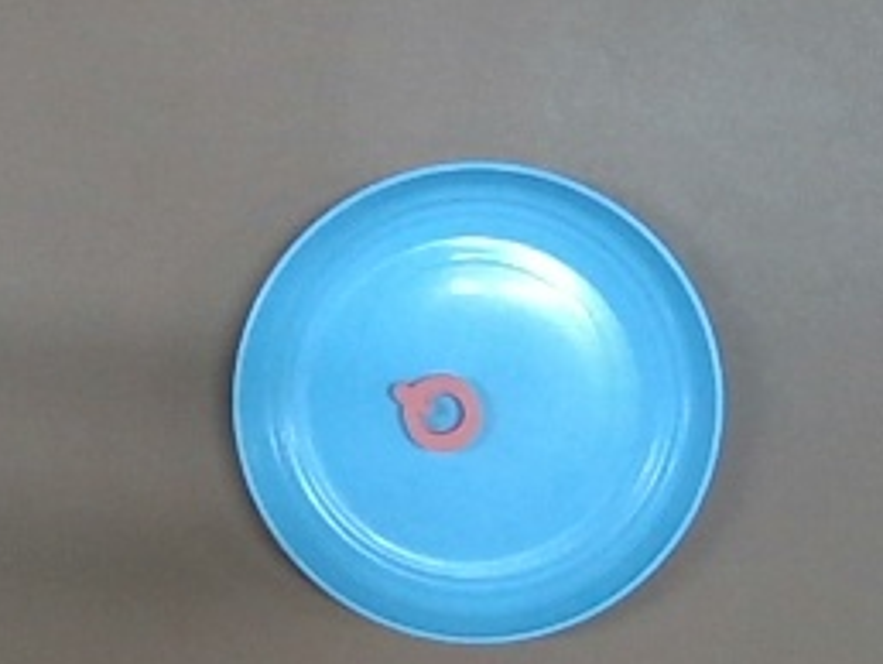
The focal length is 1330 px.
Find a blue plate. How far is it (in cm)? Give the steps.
Location: (480, 398)
Opposite edges: (234, 403), (723, 403)
Span in the image = 723 − 234 = 489 px
Real span ≈ 19.8 cm
Depth = focal length × real span / span in the image = 1330 × 19.8 / 489 = 53.9 cm
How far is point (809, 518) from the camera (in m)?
0.55
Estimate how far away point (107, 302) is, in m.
0.58
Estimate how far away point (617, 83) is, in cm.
54.4
